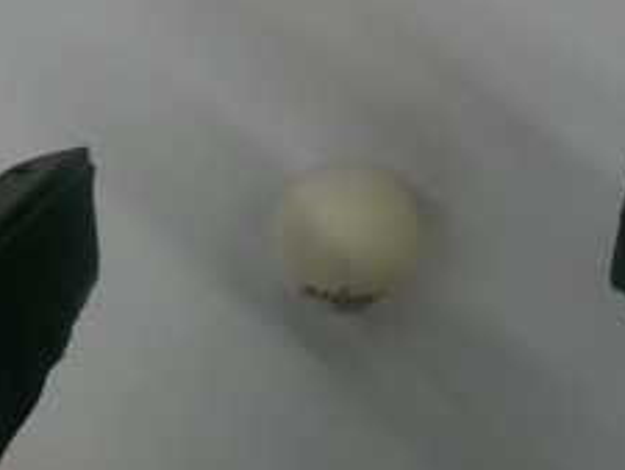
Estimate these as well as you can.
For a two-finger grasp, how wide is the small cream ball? 3.8 centimetres.
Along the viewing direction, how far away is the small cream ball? 14.5 centimetres.
